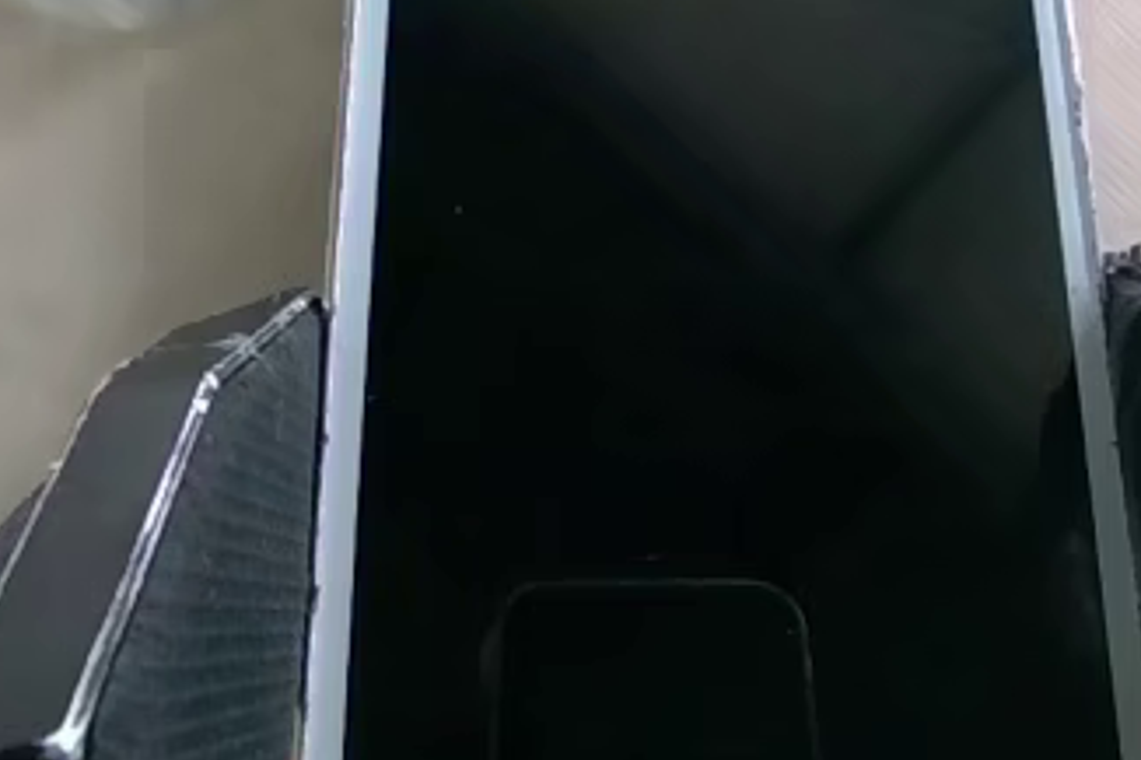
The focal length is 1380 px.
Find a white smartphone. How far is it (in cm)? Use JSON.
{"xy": [726, 698], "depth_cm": 8.8}
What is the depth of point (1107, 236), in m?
0.108
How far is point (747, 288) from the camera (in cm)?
9.9
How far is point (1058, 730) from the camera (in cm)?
8.6
